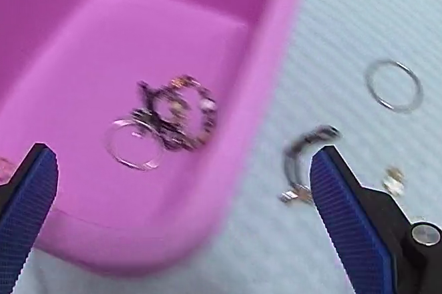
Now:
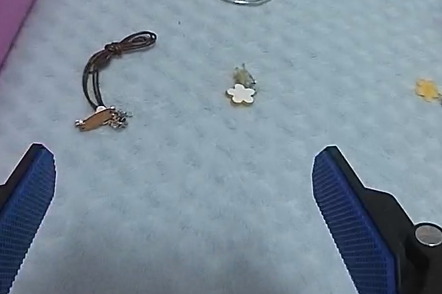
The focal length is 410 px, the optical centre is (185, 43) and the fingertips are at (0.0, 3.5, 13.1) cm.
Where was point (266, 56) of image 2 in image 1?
[410, 157]
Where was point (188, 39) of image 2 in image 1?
[359, 136]
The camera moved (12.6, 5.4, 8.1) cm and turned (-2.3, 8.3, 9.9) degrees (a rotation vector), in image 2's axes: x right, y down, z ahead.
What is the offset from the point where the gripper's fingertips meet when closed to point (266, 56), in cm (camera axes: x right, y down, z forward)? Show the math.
Same point in image 1: (410, 157)
Lens distortion: too large to triangulate
Estimated depth ≈ 31.0 cm
Right of the camera ≈ 6.3 cm
Down from the camera ≈ 1.0 cm
Offset = (right, down, depth) - fingertips = (6.3, 1.0, 31.0) - (0.0, 3.5, 13.1) = (6.3, -2.5, 17.9) cm
Is that point where the fingertips would close? no
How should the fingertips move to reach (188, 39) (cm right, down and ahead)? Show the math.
Same point in image 1: (359, 136)
Lens distortion: too large to triangulate
Estimated depth ≈ 31.8 cm
Right of the camera = (x - centre x) × depth / focal length = (188 - 185) × 31.8 / 410 = 0.2 cm
Down from the camera = (y - centre y) × depth / focal length = (39 - 43) × 31.8 / 410 = -0.3 cm
Offset = (right, down, depth) - fingertips = (0.2, -0.3, 31.8) - (0.0, 3.5, 13.1) = (0.2, -3.8, 18.7) cm
Is that point where the fingertips would close? no
